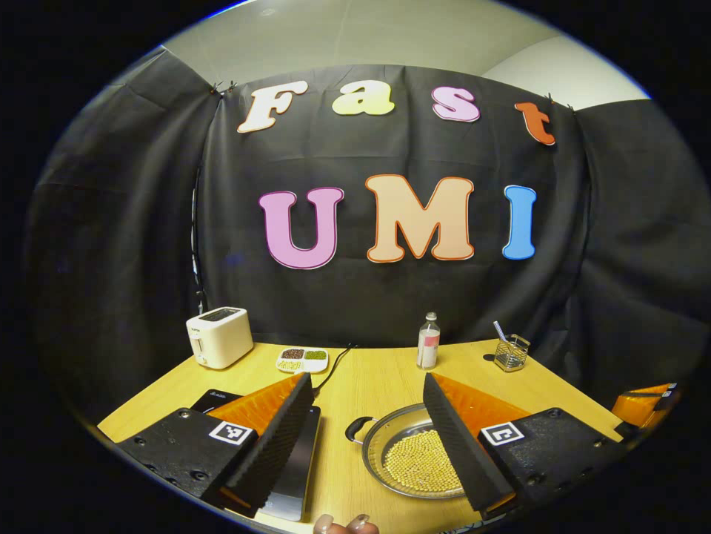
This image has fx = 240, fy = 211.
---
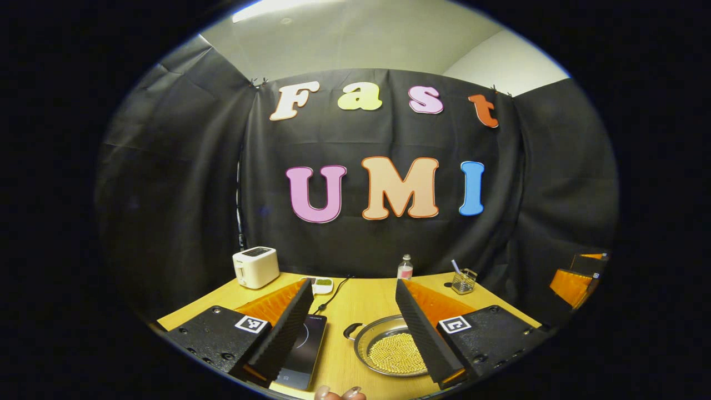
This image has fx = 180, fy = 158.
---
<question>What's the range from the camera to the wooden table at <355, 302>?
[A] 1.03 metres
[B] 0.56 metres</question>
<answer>B</answer>
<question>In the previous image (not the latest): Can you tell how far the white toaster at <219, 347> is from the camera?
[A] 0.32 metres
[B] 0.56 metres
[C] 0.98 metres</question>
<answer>B</answer>
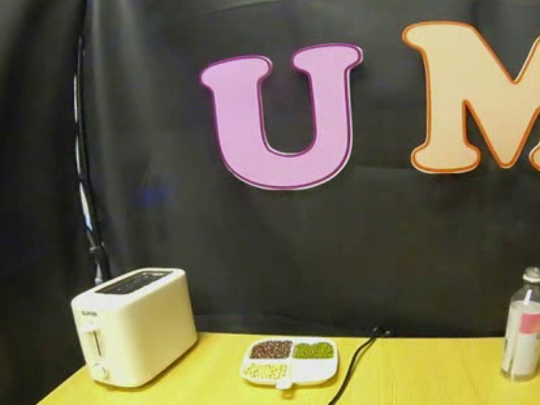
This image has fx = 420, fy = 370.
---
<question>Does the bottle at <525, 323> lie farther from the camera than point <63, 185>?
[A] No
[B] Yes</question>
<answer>A</answer>
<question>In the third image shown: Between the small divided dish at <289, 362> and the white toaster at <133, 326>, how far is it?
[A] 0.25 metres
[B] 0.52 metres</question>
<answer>A</answer>
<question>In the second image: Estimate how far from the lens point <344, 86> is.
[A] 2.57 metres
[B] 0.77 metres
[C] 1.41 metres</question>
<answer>B</answer>
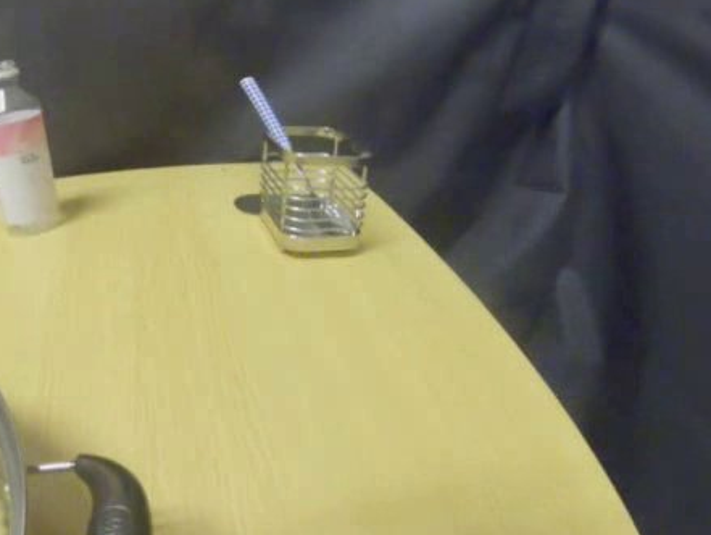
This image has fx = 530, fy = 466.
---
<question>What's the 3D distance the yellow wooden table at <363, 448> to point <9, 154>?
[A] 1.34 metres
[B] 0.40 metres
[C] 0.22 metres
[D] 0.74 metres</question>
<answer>B</answer>
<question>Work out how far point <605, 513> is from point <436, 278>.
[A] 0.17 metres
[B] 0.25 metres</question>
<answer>B</answer>
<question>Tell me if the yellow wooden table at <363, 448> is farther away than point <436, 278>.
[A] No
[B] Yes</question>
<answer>A</answer>
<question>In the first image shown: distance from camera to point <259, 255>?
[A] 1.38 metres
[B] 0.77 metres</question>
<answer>B</answer>
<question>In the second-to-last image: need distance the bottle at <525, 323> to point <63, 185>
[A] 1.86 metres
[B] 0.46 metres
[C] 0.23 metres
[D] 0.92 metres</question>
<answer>D</answer>
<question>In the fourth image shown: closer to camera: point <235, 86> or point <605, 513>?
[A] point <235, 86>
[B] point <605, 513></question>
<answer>B</answer>
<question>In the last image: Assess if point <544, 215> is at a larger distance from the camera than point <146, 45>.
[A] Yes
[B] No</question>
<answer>A</answer>
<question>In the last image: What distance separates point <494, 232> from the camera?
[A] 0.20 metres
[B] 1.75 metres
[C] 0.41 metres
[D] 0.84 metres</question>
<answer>D</answer>
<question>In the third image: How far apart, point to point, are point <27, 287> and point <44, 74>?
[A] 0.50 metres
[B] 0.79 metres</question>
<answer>A</answer>
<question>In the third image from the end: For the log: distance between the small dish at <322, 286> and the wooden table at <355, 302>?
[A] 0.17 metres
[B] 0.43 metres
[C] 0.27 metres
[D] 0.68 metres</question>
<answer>A</answer>
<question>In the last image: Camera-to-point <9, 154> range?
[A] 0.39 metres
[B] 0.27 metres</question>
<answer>A</answer>
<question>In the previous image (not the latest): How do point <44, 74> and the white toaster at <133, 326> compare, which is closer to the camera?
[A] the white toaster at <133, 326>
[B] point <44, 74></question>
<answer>A</answer>
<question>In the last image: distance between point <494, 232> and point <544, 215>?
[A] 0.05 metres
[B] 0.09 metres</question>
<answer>B</answer>
